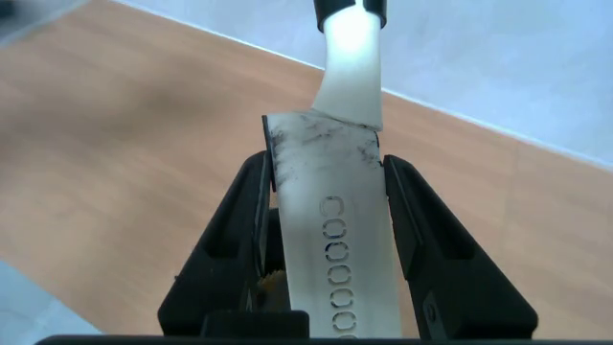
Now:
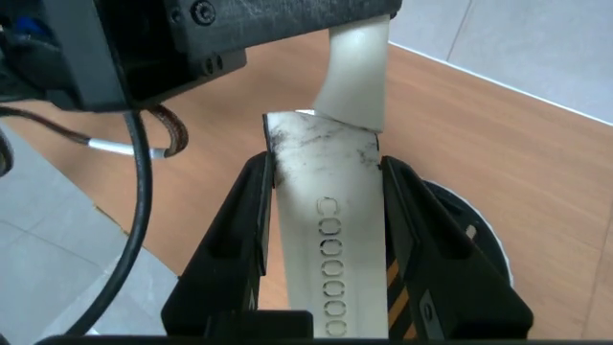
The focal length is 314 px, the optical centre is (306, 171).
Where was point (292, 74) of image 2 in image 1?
[220, 100]
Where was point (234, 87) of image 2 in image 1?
[159, 117]
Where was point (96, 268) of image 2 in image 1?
[25, 319]
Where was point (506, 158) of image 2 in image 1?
[421, 170]
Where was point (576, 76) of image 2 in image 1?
[472, 91]
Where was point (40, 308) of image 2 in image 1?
out of view
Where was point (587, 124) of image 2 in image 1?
[488, 133]
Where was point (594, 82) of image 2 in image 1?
[487, 97]
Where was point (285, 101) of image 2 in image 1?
[213, 128]
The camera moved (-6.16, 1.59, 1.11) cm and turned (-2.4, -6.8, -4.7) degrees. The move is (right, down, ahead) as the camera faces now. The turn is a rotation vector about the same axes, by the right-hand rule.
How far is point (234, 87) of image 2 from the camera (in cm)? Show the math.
In image 1: (159, 117)
Lens distortion: small
Without the rotation = (159, 117) rotated by (2.4, 6.8, 4.7) degrees = (206, 96)
Parallax in x = 206 - 234 = -28 px
Pixels from centre = 206 - 306 = -100 px
Depth = (focal length * move right - pixels from centre * move ahead) / parallax = (314 * (-6.16) - (-100) * 1.11) / (-28) = (-1934.24 - (-111)) / (-28) = -1823.24 / (-28) = 65.1 cm
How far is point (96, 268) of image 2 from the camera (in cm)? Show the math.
In image 1: (25, 319)
Lens distortion: small
Without the rotation = (25, 319) rotated by (2.4, 6.8, 4.7) degrees = (81, 271)
Parallax in x = 81 - 96 = -15 px
Pixels from centre = 81 - 306 = -225 px
Depth = (focal length * move right - pixels from centre * move ahead) / parallax = (314 * (-6.16) - (-225) * 1.11) / (-15) = (-1934.24 - (-249.75)) / (-15) = -1684.49 / (-15) = 112.3 cm
